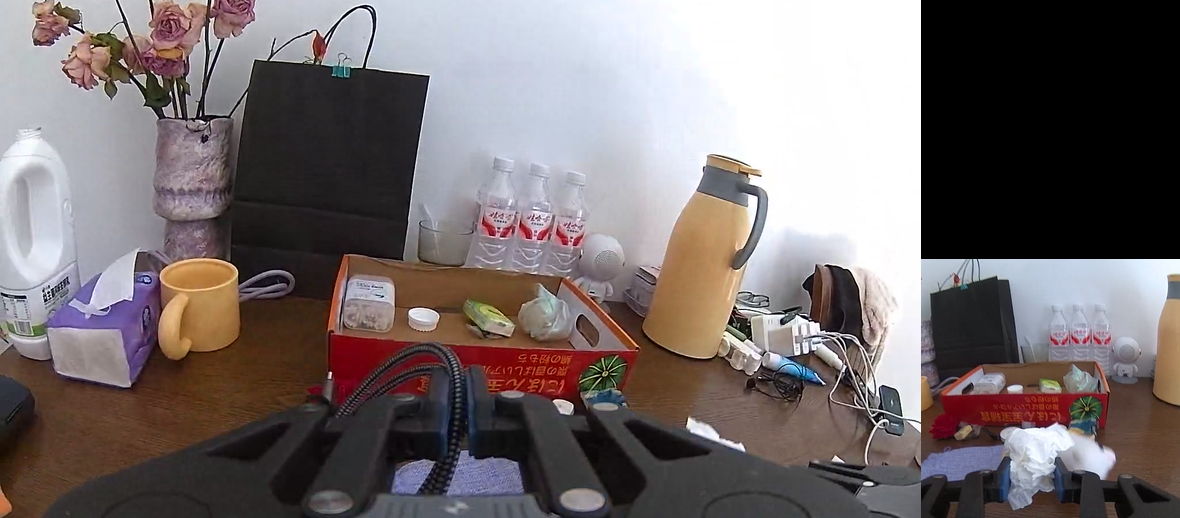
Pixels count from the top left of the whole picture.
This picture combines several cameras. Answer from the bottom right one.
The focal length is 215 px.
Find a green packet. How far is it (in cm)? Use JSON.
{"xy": [1050, 386], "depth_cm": 52.4}
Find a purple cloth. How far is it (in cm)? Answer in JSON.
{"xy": [962, 462], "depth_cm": 31.5}
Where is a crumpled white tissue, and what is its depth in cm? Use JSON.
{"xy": [1034, 449], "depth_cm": 13.4}
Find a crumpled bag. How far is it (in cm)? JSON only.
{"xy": [1079, 378], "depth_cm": 49.1}
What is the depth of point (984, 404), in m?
0.40
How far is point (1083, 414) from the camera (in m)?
0.37
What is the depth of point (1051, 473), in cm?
13.0
